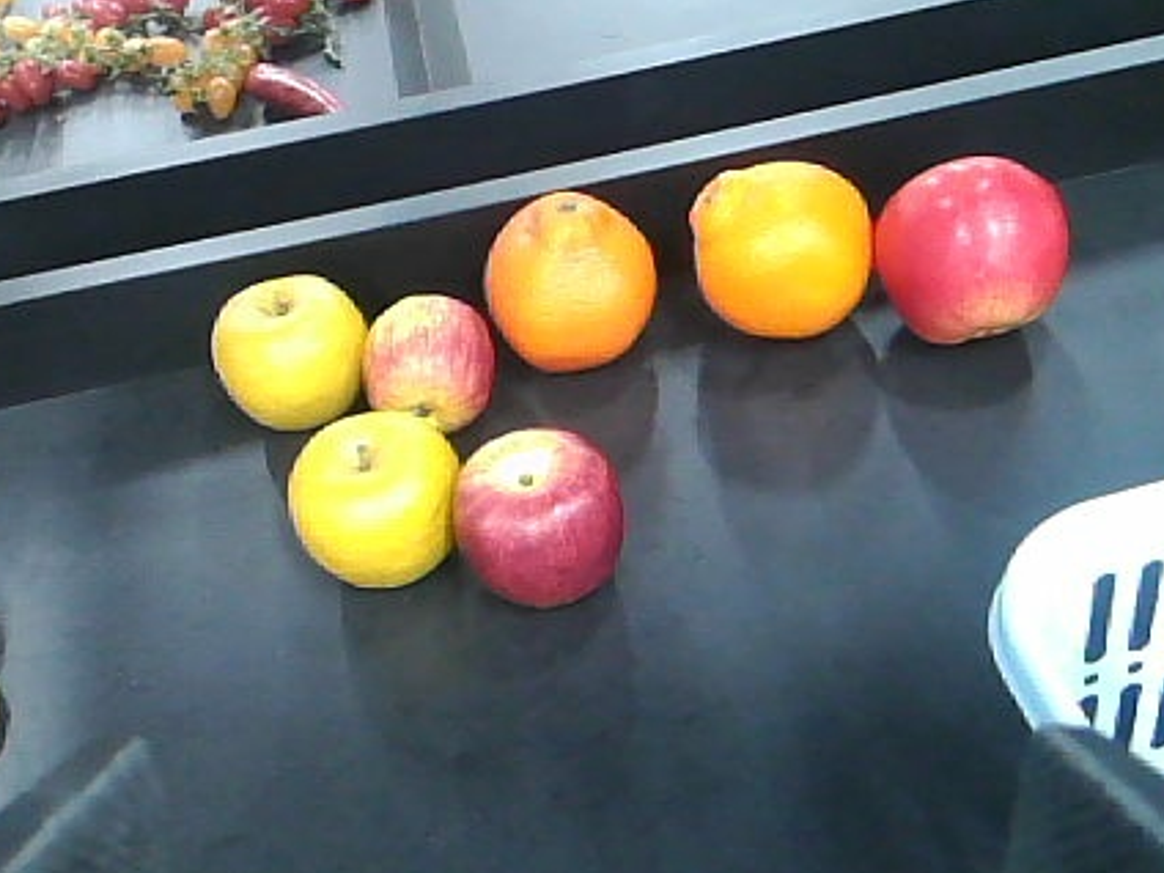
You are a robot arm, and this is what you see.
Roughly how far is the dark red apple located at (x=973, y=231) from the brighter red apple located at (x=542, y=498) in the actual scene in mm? 249
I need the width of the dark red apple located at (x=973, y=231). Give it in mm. 90
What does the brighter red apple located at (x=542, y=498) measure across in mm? 75
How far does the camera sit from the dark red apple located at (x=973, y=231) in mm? 651
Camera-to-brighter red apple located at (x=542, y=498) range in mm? 587
